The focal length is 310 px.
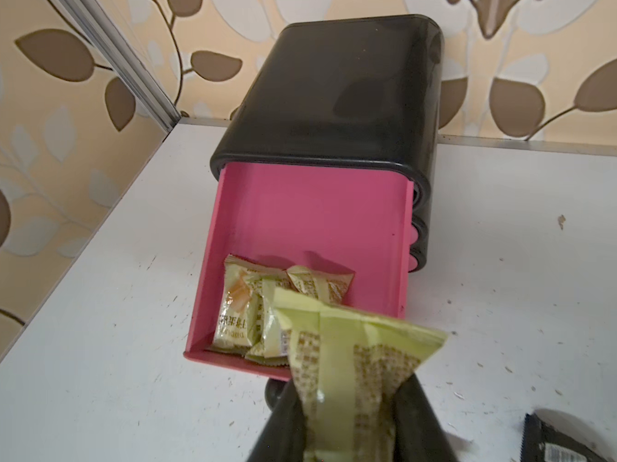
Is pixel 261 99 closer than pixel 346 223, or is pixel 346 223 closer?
pixel 346 223

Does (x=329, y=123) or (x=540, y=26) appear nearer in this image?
(x=329, y=123)

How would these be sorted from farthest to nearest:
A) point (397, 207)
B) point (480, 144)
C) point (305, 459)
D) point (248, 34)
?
point (248, 34)
point (480, 144)
point (397, 207)
point (305, 459)

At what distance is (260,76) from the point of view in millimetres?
359

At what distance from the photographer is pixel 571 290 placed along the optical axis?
0.305m

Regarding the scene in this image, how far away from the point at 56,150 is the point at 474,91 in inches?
25.45

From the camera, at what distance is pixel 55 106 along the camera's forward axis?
1.747 ft

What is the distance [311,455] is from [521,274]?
34.9cm

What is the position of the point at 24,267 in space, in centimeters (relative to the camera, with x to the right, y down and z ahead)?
(-43.5, 5.1, 54.1)

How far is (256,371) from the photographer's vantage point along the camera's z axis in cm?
25.6

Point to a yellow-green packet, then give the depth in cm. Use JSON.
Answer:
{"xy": [356, 360], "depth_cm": 7.9}

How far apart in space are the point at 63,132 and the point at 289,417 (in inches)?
25.29

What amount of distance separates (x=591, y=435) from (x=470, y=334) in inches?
4.72

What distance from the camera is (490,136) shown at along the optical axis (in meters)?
0.420

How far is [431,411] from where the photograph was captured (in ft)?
0.245

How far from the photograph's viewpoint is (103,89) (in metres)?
0.587

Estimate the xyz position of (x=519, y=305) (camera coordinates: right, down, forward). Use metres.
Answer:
(0.232, 0.076, 0.313)

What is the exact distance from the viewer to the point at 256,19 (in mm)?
442
